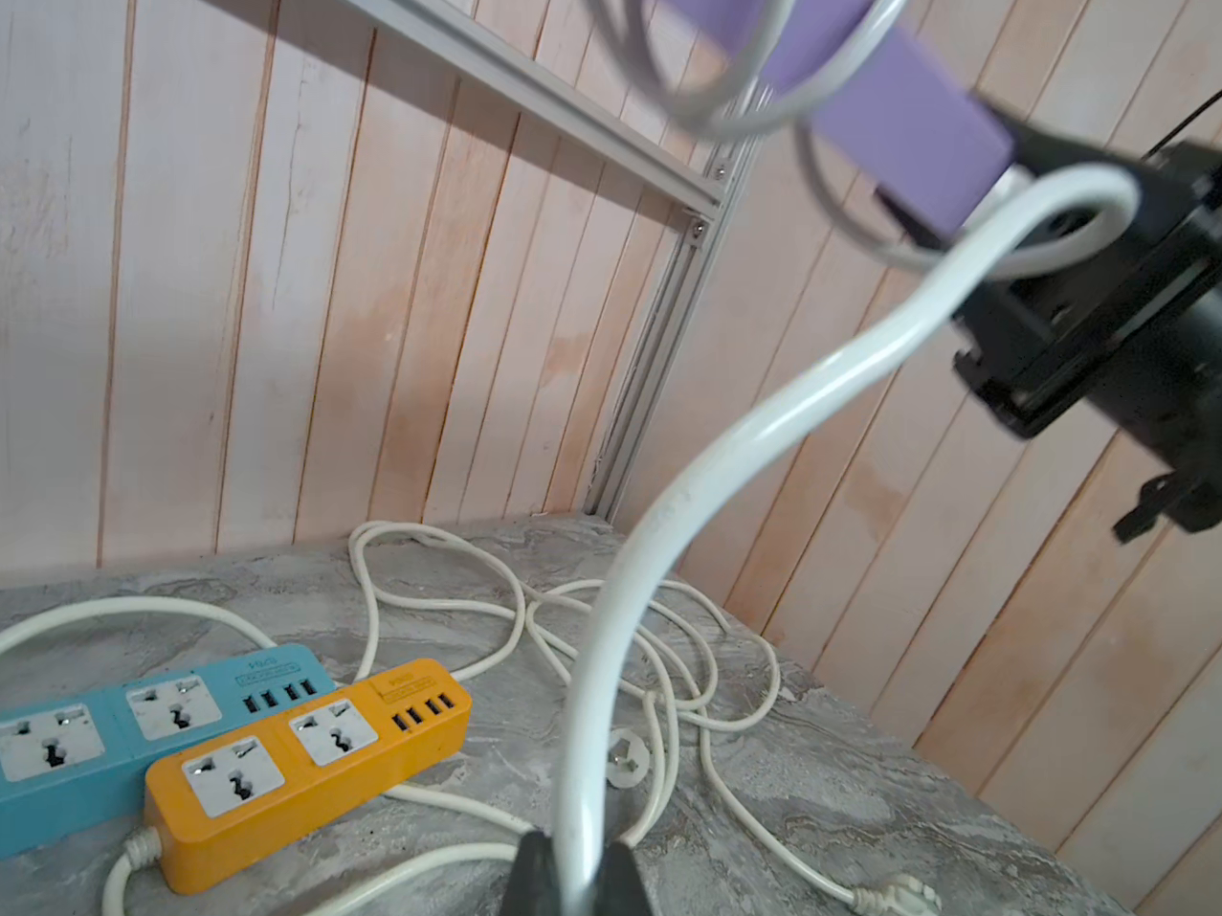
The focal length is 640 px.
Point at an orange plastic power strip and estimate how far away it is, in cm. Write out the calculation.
Location: (249, 791)
Opposite edges: (278, 715), (334, 819)
Size in the image = √((334 − 278)² + (819 − 715)²) = 118 px
Actual size ≈ 5.5 cm
Depth = focal length × actual size ÷ size in the image = 640 × 5.5 ÷ 118 = 29.8 cm
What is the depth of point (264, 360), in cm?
48.0
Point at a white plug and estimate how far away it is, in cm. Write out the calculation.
Location: (899, 906)
Opposite edges: (860, 915), (936, 893)
Size in the image = √((936 − 860)² + (915 − 893)²) = 79 px
Actual size ≈ 4.9 cm
Depth = focal length × actual size ÷ size in the image = 640 × 4.9 ÷ 79 = 39.7 cm
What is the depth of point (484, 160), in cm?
53.9
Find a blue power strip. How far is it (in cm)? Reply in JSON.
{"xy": [52, 763], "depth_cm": 27.9}
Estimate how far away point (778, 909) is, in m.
0.382
